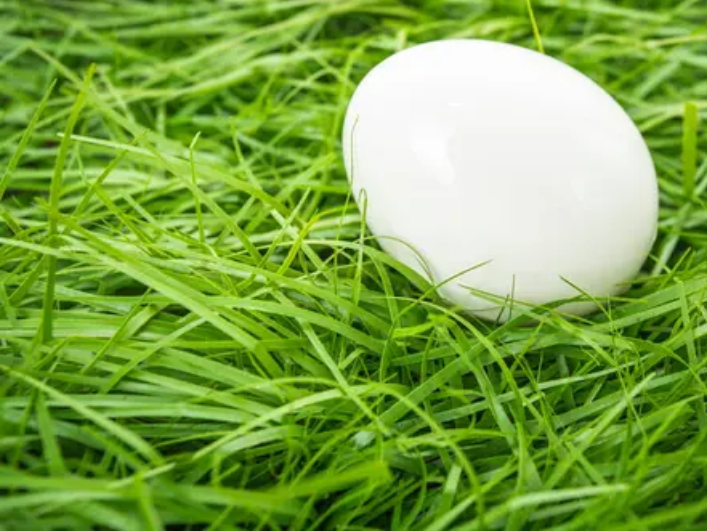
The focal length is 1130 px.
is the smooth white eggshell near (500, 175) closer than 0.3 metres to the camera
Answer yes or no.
Yes.

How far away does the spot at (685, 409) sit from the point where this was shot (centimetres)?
Around 18.0 centimetres.

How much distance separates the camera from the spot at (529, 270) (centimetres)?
Around 18.9 centimetres.

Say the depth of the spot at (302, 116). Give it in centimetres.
Around 23.9 centimetres.

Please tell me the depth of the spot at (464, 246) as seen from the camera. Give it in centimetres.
Around 18.9 centimetres.

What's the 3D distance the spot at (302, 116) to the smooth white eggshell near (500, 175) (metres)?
Around 0.068 metres.

